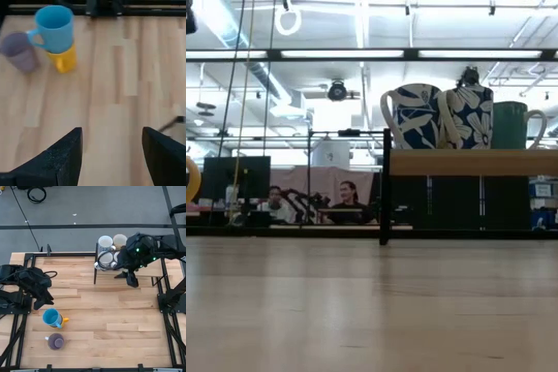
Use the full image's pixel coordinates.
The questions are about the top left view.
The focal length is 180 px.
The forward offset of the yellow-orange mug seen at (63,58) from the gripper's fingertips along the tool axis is 0.409 metres.
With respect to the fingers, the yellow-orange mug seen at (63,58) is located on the left.
